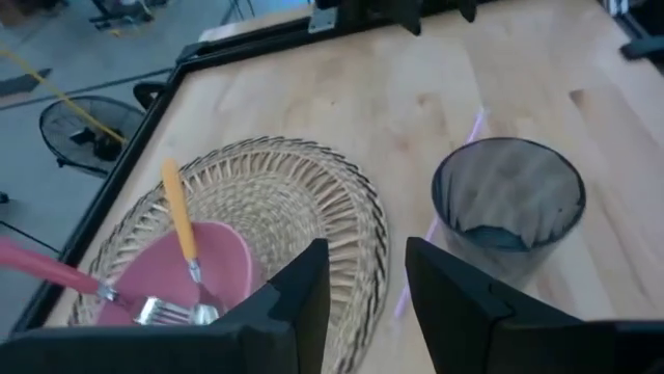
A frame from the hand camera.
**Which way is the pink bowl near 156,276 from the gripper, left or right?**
left

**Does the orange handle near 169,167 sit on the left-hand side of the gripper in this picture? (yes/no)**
yes

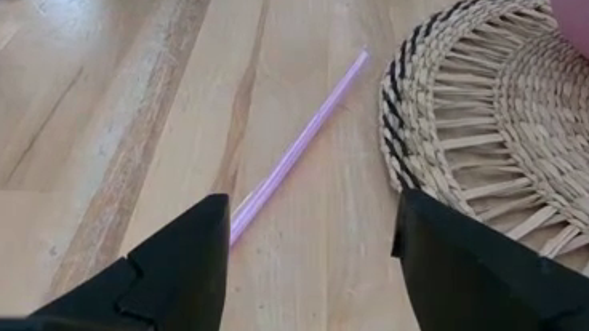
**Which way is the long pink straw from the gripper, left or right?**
left

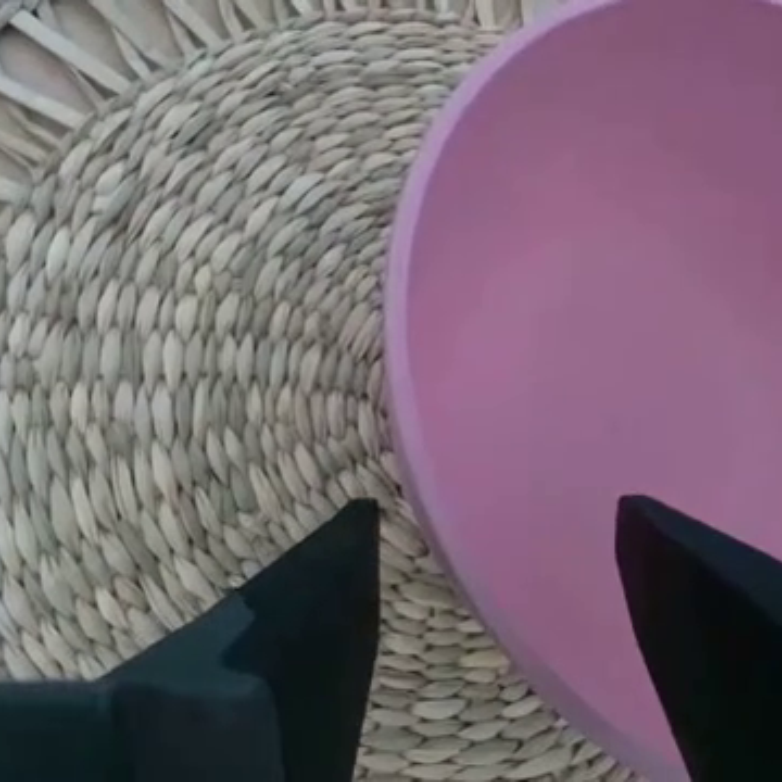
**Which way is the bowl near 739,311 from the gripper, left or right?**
right

